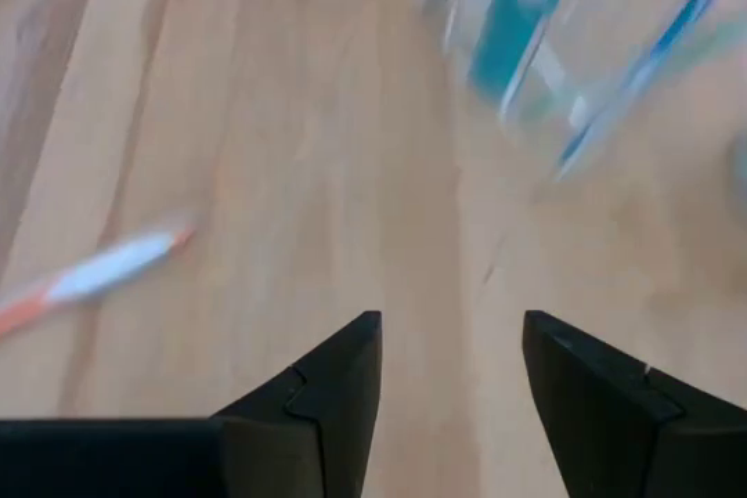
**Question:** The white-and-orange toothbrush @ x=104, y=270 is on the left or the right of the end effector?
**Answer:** Left

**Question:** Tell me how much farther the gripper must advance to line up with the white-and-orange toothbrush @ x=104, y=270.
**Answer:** 10.6 centimeters

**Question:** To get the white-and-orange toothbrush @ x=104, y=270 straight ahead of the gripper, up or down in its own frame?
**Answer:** Down

